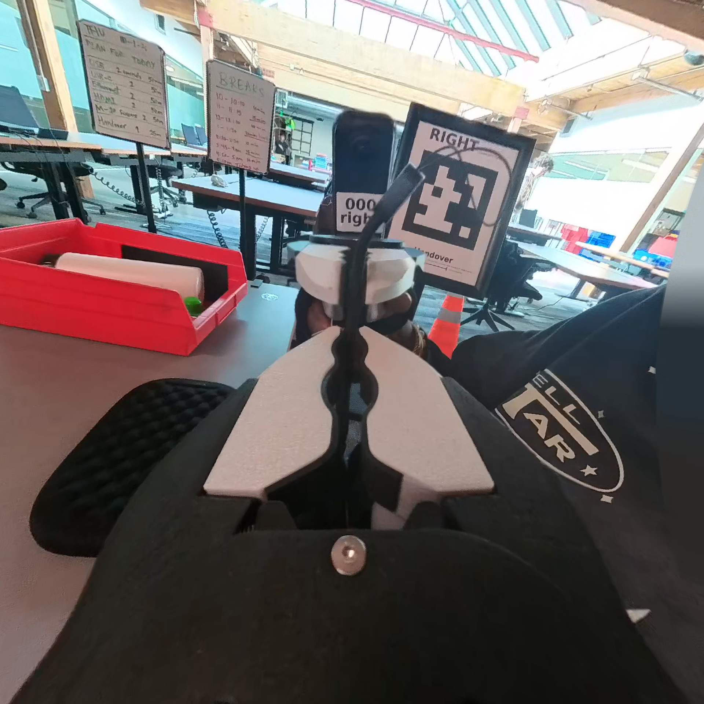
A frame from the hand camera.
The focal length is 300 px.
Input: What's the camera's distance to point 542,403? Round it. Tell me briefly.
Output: 0.29 metres, roughly.
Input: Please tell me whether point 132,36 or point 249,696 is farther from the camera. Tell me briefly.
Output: Farther: point 132,36
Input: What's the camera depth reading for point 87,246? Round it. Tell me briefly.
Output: 0.52 metres.
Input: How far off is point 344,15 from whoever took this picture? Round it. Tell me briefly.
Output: Maybe 4.74 metres.
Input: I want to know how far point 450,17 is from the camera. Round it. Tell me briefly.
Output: Point 450,17 sits about 4.68 metres away.
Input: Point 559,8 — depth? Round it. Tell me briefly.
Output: I'd say 4.02 metres.
